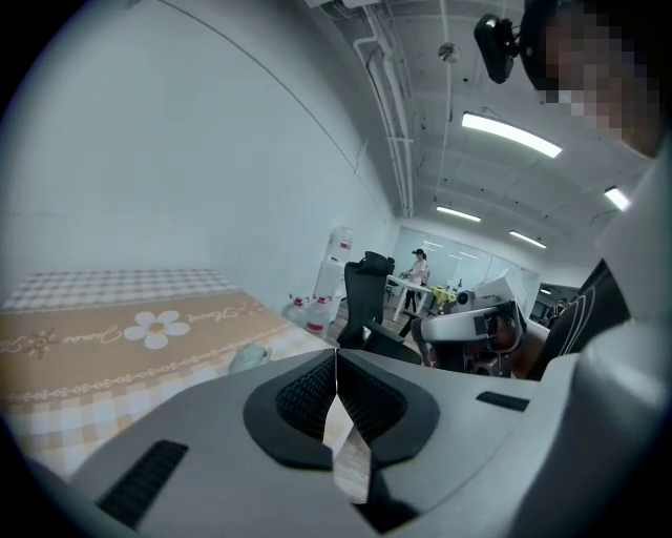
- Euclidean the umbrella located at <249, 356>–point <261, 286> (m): 1.09
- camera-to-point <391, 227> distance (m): 4.67
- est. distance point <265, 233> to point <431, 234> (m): 4.70
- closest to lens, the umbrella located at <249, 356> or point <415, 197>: umbrella located at <249, 356>
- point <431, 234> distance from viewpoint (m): 4.28
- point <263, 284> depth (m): 1.26
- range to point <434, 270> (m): 4.23
